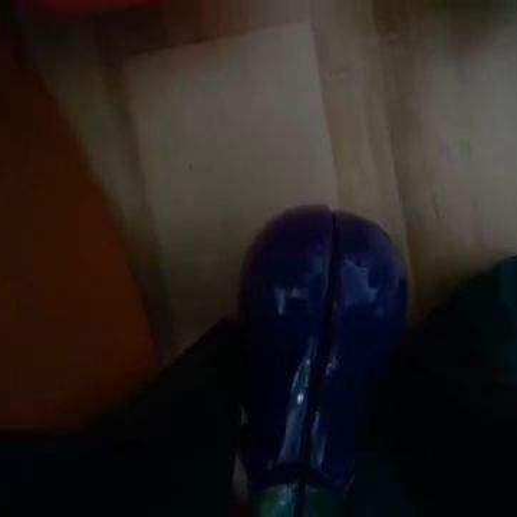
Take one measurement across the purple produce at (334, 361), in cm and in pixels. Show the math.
Real size ~ 2.7 cm
Opposite edges: (241, 361), (388, 361)
Size in the image = 388 - 241 = 147 px
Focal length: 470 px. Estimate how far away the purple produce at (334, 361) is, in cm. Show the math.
Depth = focal length * real size / size in the image = 470 * 2.7 / 147 = 8.6 cm
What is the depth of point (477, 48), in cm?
10.0
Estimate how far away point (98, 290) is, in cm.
10.3
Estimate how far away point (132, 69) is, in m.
0.101
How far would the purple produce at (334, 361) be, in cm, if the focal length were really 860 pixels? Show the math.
Depth = focal length * real size / size in the image = 860 * 2.7 / 147 = 15.8 cm
